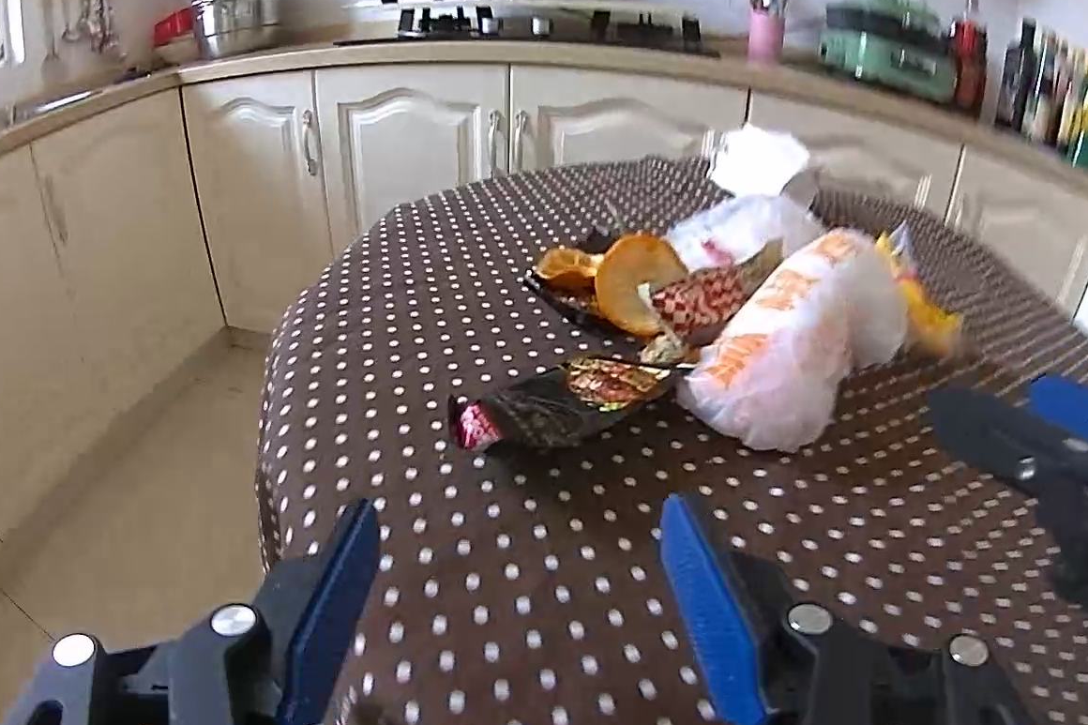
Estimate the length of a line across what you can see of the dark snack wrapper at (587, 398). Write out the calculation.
Real size ≈ 9.3 cm
Endpoints: (455, 439), (687, 368)
Apparent size = √((687 - 455)² + (439 - 368)²) = 243 px
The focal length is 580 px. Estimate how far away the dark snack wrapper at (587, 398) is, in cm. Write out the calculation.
Depth = focal length × real size / apparent size = 580 × 9.3 / 243 = 22.2 cm
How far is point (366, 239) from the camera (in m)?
0.370
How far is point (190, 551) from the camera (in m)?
0.946
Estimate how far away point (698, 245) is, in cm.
27.9
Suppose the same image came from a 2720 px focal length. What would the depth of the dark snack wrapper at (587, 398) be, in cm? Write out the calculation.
Depth = focal length × real size / apparent size = 2720 × 9.3 / 243 = 104.1 cm
